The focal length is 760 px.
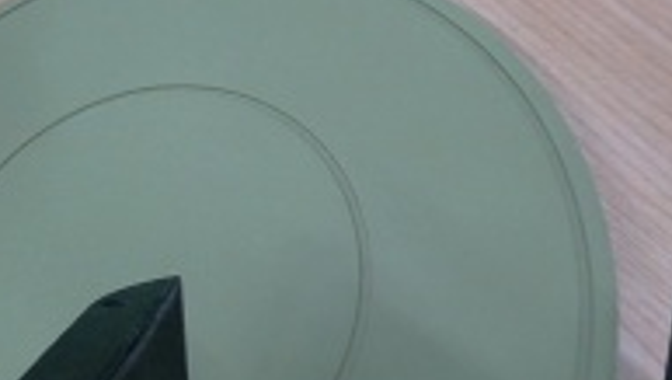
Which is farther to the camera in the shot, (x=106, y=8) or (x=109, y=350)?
(x=106, y=8)

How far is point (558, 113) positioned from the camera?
13.9cm

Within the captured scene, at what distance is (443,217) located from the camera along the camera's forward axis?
13.2cm

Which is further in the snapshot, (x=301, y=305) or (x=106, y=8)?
(x=106, y=8)

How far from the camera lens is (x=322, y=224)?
13.6cm

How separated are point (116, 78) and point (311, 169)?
0.151 ft

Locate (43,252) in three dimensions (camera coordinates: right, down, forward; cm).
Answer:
(-5.2, 1.1, 13.6)

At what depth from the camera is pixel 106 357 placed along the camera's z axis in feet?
0.245

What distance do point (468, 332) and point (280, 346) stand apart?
0.032 meters

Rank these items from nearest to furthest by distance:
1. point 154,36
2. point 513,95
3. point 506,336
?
point 506,336, point 513,95, point 154,36

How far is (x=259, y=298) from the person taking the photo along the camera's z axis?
13.2 centimetres

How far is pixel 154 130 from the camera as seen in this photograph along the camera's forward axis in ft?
0.499

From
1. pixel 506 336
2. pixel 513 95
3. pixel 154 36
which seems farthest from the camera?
pixel 154 36

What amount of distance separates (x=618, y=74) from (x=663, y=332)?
51 mm

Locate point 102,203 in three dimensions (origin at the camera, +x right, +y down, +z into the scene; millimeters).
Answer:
(-43, 3, 141)

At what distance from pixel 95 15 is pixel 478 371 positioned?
0.111 metres

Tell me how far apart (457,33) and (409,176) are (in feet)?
0.106

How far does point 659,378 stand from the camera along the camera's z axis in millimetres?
119

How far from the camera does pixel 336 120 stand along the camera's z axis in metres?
0.145

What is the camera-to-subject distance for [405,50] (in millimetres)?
150

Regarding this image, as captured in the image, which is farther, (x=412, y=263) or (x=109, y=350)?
(x=412, y=263)

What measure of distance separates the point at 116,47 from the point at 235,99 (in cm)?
3.0

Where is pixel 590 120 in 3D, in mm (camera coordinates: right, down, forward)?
(48, -13, 143)
